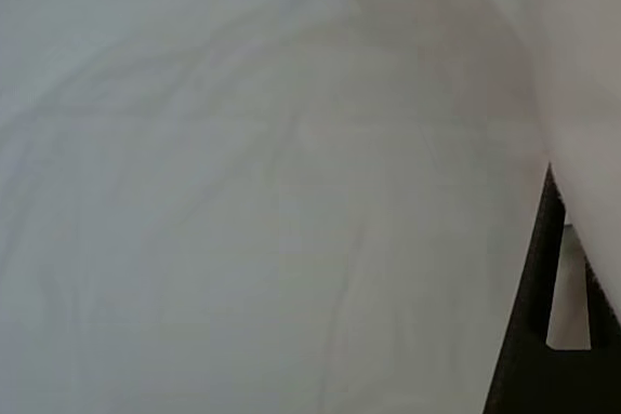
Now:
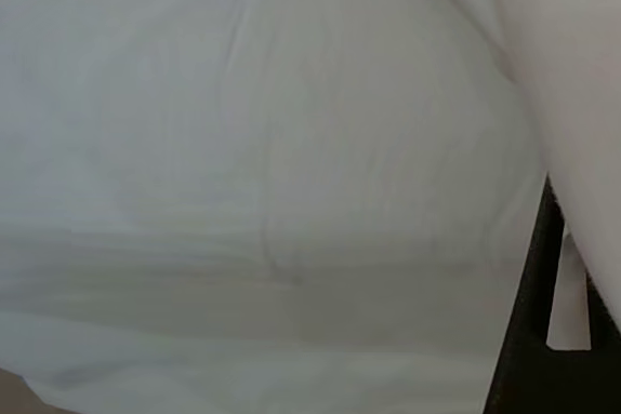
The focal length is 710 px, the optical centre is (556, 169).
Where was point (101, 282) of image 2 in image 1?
out of view
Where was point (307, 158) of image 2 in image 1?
[20, 406]
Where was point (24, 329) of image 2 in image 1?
out of view
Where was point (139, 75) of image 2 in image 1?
out of view
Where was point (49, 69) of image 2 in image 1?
out of view
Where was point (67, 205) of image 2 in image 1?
out of view
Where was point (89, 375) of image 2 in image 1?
out of view
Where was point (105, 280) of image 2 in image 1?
out of view
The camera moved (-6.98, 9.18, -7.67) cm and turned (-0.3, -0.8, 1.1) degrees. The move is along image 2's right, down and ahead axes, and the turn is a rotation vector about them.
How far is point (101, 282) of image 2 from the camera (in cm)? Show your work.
Same point in image 1: out of view, so can't triangulate
Depth ~ 37.7 cm
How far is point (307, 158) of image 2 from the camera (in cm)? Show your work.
Same point in image 1: (20, 406)
Lens distortion: small
Corrected for the turn = (20, 406) rotated by (0.3, 0.8, -1.1) degrees = (41, 409)
Shift in x = 41 - 307 = -266 px
Pixels from centre = 41 - 556 = -515 px
Depth = (focal length * move right - pixels from centre * move ahead) / shift = (710 * (-6.98) - (-515) * (-7.67)) / (-266) = (-4955.8 - 3950.05) / (-266) = -8905.85 / (-266) = 33.5 cm
